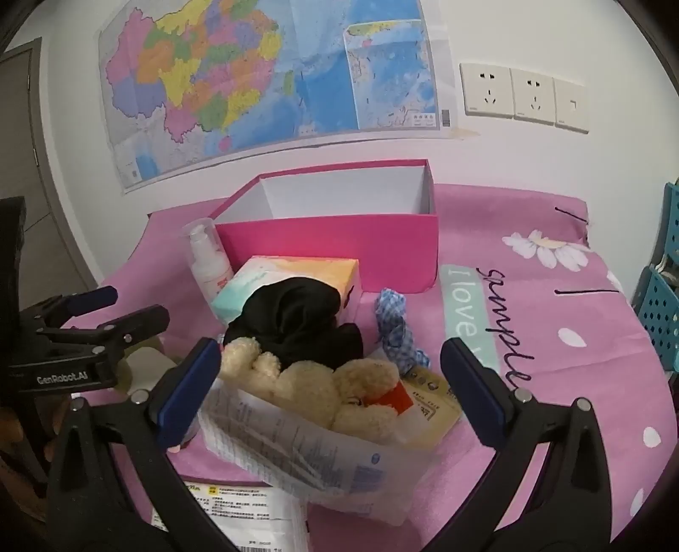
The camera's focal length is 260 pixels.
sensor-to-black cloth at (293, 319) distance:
168 millimetres
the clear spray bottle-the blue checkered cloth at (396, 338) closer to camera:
The blue checkered cloth
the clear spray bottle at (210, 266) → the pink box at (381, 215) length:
179 millimetres
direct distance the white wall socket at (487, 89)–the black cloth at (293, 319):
418 millimetres
